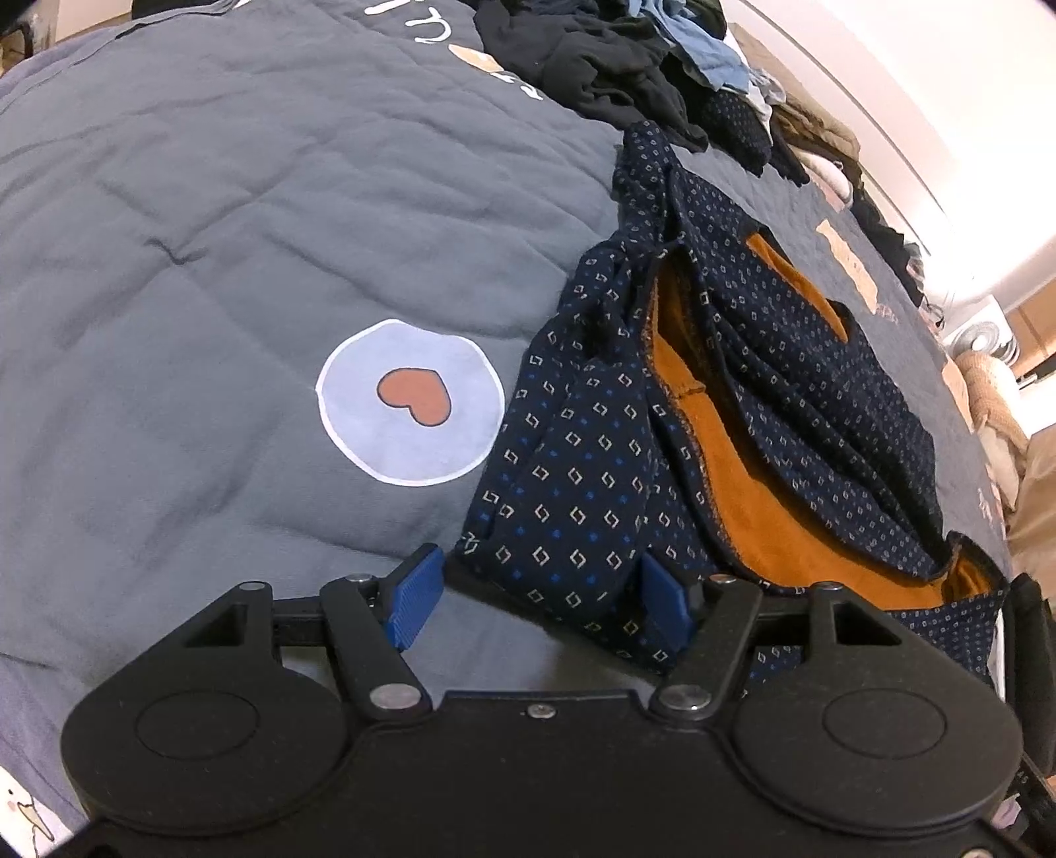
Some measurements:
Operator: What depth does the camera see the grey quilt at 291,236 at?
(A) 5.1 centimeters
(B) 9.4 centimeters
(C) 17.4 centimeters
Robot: C
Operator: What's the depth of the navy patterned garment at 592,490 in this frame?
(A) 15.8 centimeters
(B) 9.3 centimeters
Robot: A
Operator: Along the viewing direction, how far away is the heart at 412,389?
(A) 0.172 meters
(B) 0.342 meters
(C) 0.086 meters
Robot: A
